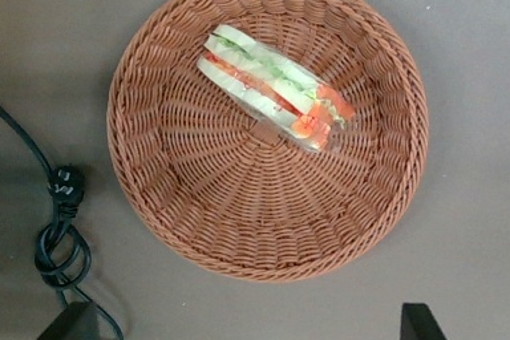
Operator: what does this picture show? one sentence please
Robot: it's a view from above of a wrapped sandwich in a round wicker basket, with a black power cord lying off to the left.
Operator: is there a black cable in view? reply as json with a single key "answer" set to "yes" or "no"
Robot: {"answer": "yes"}
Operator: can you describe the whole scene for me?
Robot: a round woven basket sits on a plain grey surface with a wrapped sandwich inside it, near the top. to the left there's a black power cord with a plug, partly looped into a knot. dark gripper tips poke in at the bottom corners.
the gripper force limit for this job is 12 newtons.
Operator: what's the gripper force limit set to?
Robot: 12 newtons
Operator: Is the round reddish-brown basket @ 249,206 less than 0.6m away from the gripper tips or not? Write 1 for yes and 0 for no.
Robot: 1
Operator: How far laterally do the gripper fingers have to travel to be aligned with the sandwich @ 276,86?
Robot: right 0.002m
